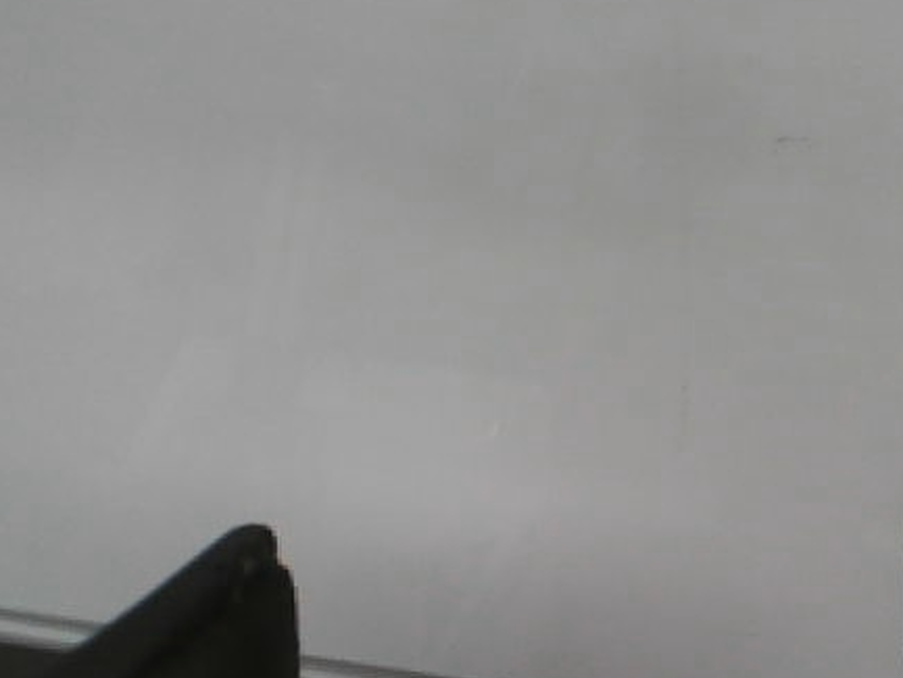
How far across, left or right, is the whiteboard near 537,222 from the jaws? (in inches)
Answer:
left 0.8
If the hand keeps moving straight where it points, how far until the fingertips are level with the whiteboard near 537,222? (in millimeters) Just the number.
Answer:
218
